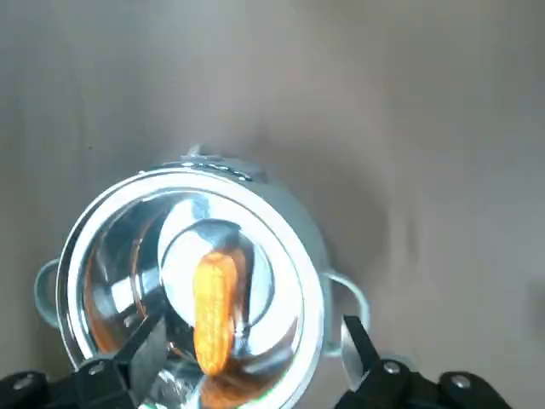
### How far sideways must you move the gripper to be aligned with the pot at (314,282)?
right by 3.9 cm

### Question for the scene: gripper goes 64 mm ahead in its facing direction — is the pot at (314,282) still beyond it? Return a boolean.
true

